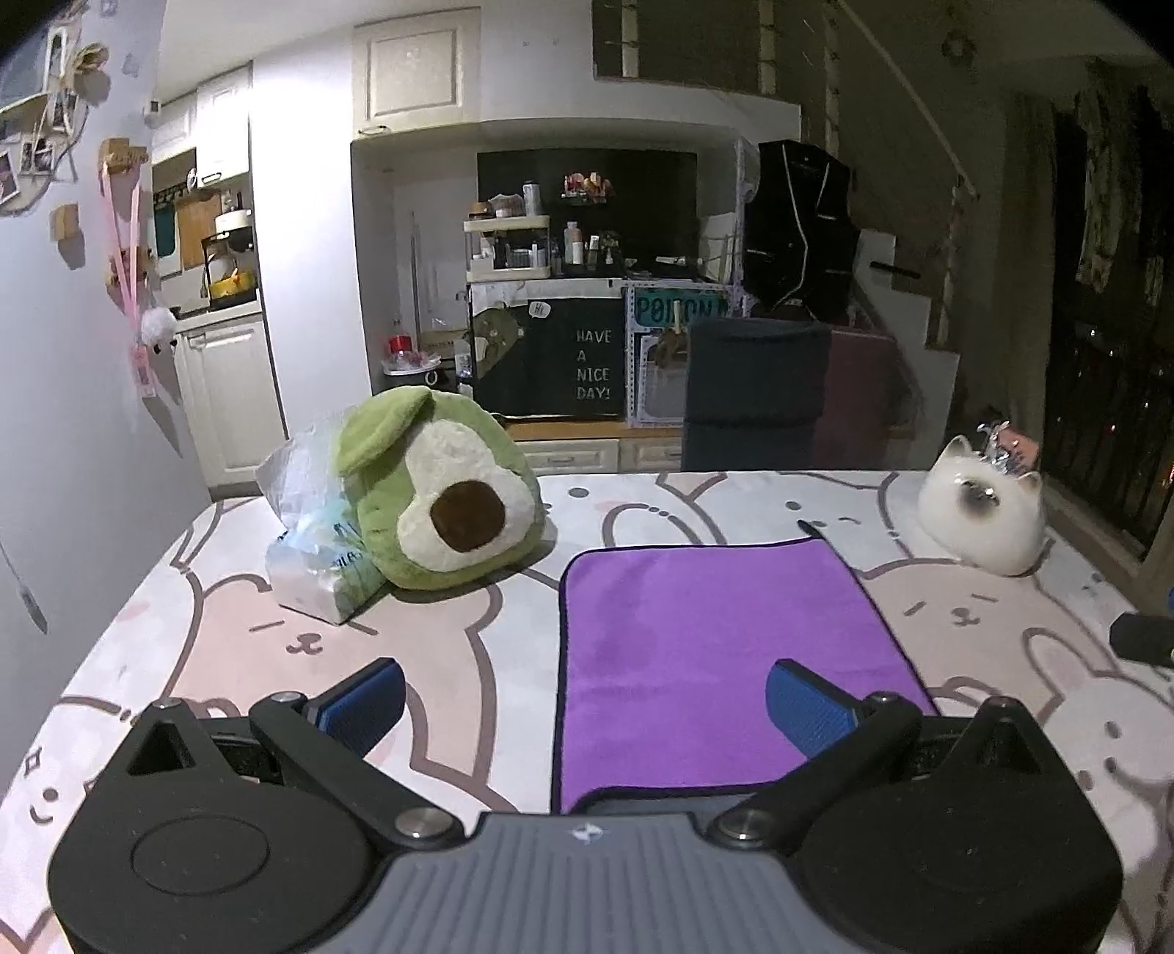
With the gripper opened to 8 cm, will the avocado plush fit between the fingers? Nope
I'd like the distance from the camera to the avocado plush. In centimeters, please. A rough figure will do. Number only. 45
